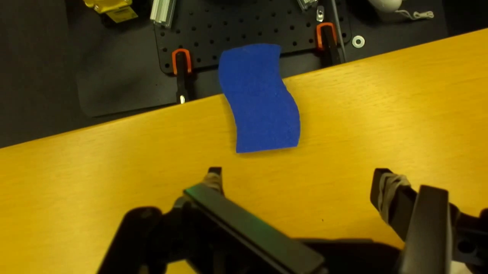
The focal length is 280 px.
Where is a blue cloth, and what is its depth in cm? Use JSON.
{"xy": [263, 105], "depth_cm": 28.4}
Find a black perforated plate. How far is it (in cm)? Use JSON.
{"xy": [215, 27], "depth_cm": 44.7}
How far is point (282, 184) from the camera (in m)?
0.307
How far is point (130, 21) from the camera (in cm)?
47.3
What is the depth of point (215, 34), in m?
0.446
